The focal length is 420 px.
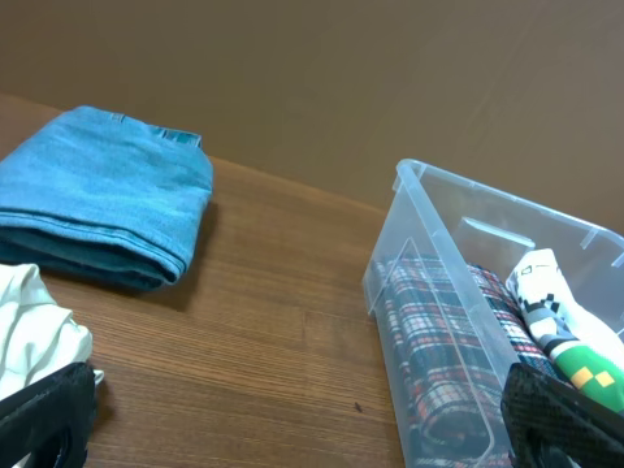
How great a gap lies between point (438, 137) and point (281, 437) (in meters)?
0.464

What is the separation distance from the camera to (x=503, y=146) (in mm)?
606

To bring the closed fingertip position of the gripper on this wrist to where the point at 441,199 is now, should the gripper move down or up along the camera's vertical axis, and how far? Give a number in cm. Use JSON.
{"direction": "up", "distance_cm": 7.1}

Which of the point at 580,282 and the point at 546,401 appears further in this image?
the point at 580,282

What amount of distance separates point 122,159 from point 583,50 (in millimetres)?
565

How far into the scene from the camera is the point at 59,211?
1.008 ft

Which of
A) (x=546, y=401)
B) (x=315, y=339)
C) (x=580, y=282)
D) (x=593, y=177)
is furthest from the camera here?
(x=593, y=177)

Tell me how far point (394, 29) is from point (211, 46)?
0.227 metres

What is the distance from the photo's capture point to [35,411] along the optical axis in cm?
7.3

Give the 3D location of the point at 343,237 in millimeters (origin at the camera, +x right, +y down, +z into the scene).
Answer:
(40, 4, 533)

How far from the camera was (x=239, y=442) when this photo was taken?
10.17 inches

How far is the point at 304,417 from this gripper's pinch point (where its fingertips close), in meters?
0.217

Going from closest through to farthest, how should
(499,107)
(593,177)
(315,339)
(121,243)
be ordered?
(121,243) → (315,339) → (499,107) → (593,177)

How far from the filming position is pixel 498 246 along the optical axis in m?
0.468

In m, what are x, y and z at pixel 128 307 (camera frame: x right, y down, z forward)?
(-0.139, 0.055, 0.315)

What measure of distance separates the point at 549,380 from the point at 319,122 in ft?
1.738

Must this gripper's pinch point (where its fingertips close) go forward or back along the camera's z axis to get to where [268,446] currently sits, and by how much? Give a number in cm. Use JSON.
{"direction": "forward", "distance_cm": 16.8}

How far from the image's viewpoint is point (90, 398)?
9.3cm

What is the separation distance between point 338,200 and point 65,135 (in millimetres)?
357

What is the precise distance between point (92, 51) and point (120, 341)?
1.333ft

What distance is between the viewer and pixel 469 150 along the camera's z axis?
0.608 meters

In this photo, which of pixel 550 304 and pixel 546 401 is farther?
pixel 550 304

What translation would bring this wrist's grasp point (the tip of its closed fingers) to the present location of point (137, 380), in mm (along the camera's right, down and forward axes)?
(-110, 60, 173)

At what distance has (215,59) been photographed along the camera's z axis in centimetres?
52.9

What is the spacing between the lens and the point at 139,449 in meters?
0.233

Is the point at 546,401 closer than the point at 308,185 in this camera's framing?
Yes

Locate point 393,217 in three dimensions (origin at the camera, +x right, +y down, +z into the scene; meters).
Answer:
(0.077, -0.015, 0.402)
